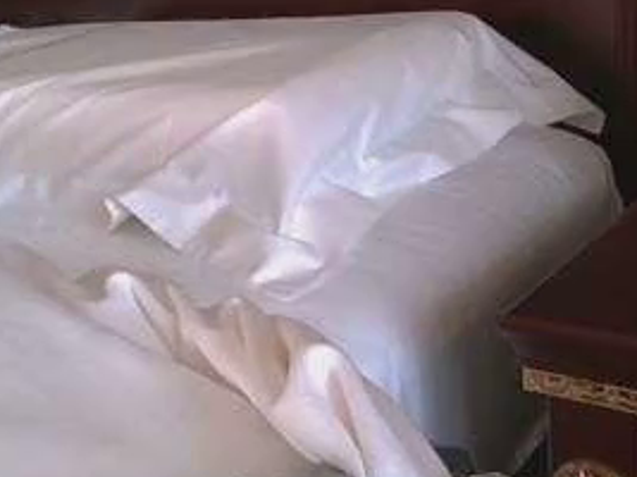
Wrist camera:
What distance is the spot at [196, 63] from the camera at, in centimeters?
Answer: around 78.6 cm
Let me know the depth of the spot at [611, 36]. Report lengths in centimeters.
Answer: around 89.4 cm
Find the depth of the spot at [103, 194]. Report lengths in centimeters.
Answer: around 70.8 cm
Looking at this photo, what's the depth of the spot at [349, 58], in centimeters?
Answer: around 71.9 cm
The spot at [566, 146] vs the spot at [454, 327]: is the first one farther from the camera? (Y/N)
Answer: Y
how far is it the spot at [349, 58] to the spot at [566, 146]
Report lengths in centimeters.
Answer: around 23.3 cm
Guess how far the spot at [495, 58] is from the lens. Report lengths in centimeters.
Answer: around 86.4 cm
